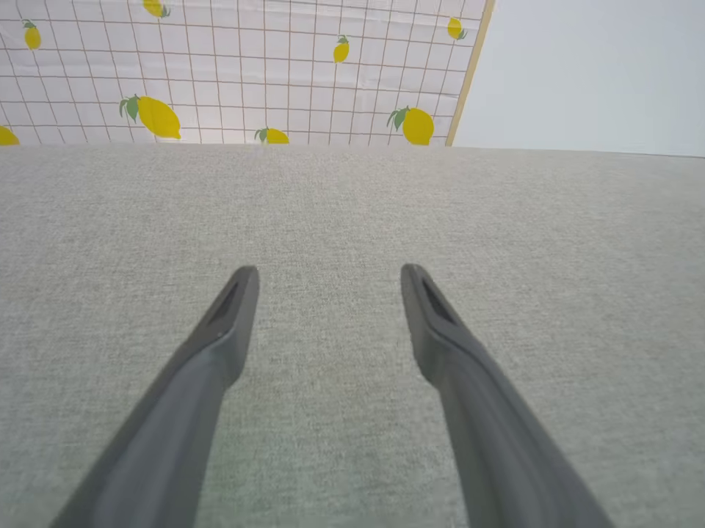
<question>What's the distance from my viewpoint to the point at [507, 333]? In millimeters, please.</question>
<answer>170 millimeters.</answer>
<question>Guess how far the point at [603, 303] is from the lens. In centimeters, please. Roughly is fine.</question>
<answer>19 centimeters.</answer>
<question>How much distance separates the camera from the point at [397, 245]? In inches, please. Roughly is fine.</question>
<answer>8 inches.</answer>
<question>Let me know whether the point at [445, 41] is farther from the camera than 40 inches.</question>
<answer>No.</answer>
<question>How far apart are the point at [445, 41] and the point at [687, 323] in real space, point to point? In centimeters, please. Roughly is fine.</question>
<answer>74 centimeters.</answer>
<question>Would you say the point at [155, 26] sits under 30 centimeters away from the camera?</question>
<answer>No.</answer>
